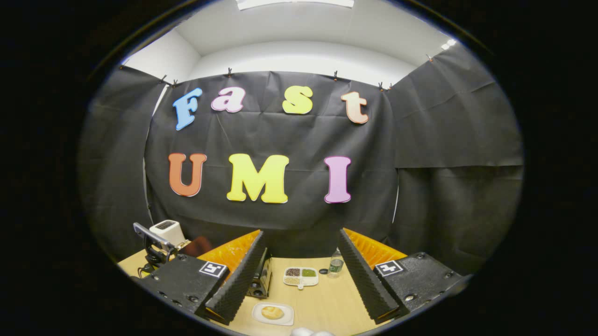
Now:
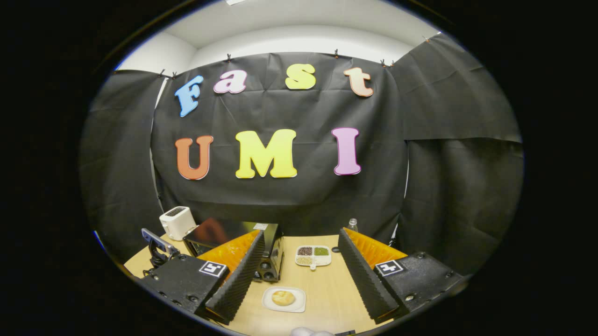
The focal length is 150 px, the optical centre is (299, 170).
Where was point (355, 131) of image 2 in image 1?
[347, 160]
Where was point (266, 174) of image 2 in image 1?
[257, 199]
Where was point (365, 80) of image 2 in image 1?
[361, 106]
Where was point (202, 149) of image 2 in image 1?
[194, 167]
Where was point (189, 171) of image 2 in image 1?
[181, 187]
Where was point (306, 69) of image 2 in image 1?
[304, 92]
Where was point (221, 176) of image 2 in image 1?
[212, 195]
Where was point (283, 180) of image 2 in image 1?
[273, 205]
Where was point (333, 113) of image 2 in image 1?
[327, 141]
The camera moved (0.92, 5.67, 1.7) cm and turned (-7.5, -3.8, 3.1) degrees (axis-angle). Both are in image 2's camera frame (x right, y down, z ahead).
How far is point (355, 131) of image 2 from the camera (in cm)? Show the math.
In image 1: (347, 160)
Lens distortion: too large to triangulate
Estimated depth ≈ 79.3 cm
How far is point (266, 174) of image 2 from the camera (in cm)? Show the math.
In image 1: (257, 199)
Lens distortion: small
With the camera's turn undone = (257, 199) rotated by (7.5, 3.8, -3.1) degrees = (269, 181)
Disparity in y = 181 - 174 = 7 px, too small to triangulate
Estimated depth ≈ 80.3 cm
